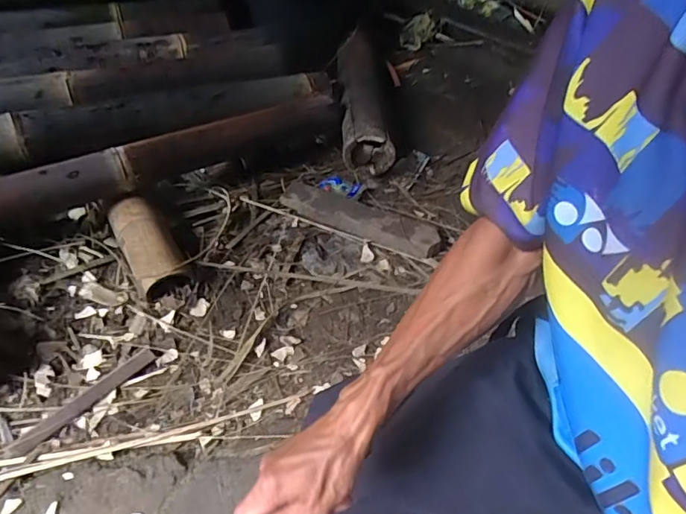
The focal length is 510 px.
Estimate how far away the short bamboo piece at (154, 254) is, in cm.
79.2
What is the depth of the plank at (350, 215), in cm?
92.2
